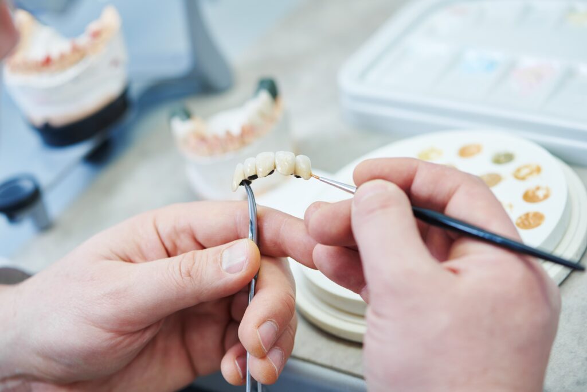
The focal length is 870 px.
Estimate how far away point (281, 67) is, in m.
0.54
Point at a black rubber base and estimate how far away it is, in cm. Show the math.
Pixel: (84, 124)
Endpoints: (44, 142), (128, 105)
Span in pixels = sqrt((128 - 44)^2 + (142 - 105)^2) = 92 px
Physical span ≈ 5.0 cm
Distance = focal length * physical span / span in pixels = 870 * 5.0 / 92 = 47.3 cm
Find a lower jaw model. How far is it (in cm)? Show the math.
Pixel: (69, 77)
Endpoints: (39, 130), (110, 6)
Span in pixels = sqrt((110 - 39)^2 + (130 - 6)^2) = 143 px
Physical span ≈ 7.8 cm
Distance = focal length * physical span / span in pixels = 870 * 7.8 / 143 = 47.5 cm
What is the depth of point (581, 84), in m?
0.40
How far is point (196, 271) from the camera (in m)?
0.30
